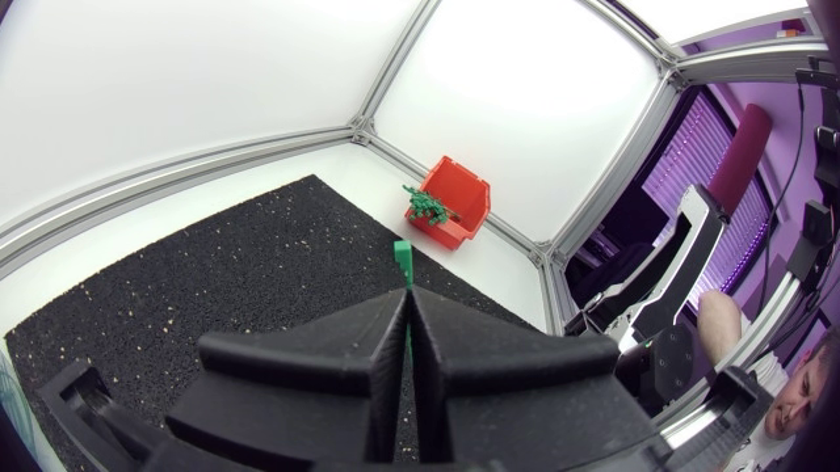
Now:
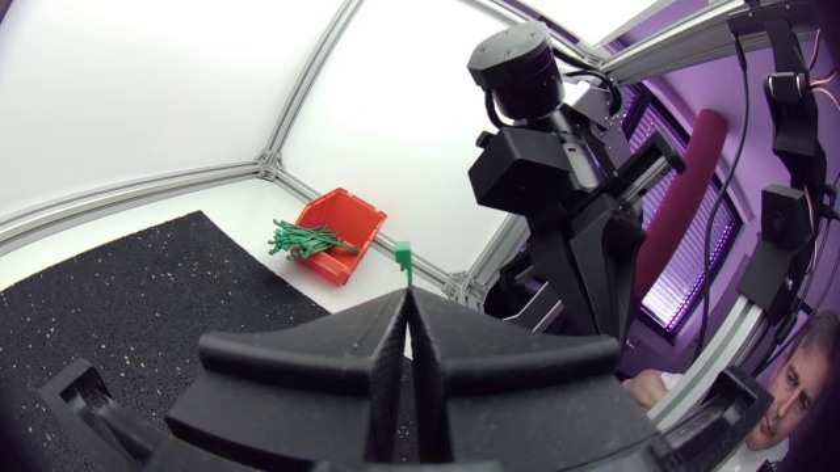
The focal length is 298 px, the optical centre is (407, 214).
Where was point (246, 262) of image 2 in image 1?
[373, 228]
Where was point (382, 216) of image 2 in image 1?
[485, 185]
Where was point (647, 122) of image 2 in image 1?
[697, 109]
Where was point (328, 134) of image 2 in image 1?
[426, 102]
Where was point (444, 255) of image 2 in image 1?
[532, 223]
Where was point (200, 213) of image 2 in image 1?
[314, 177]
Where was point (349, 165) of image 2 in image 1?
[447, 134]
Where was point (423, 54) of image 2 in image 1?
[520, 32]
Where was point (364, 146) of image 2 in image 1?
[462, 116]
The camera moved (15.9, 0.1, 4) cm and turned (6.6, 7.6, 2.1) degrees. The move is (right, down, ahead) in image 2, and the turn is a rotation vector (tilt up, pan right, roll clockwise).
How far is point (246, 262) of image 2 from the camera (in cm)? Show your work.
In image 1: (373, 228)
Lens distortion: too large to triangulate
Depth by eye ≈ 46.8 cm
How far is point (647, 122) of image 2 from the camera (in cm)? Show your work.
In image 1: (697, 109)
Lens distortion: too large to triangulate
Depth by eye ≈ 196.6 cm
